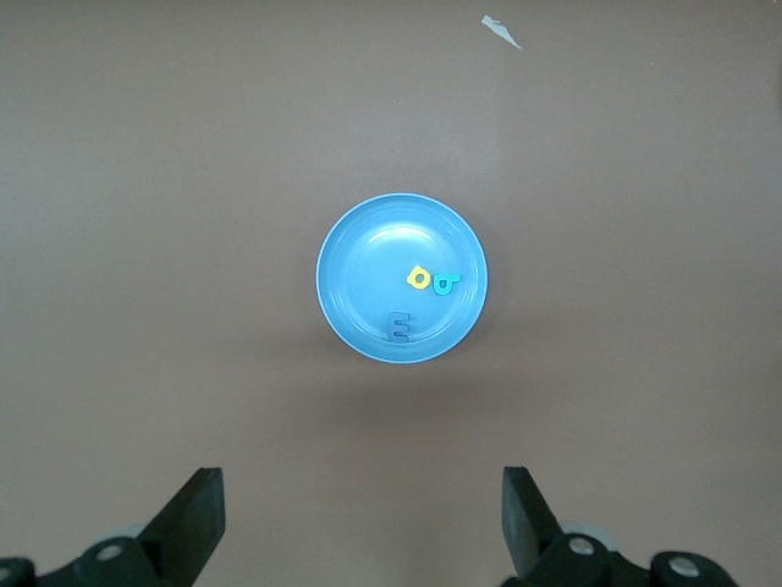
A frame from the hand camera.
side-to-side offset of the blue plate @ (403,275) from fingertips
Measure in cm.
Right by 2.0 centimeters
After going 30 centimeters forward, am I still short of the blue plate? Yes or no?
Yes
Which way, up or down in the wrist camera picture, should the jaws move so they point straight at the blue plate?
Up
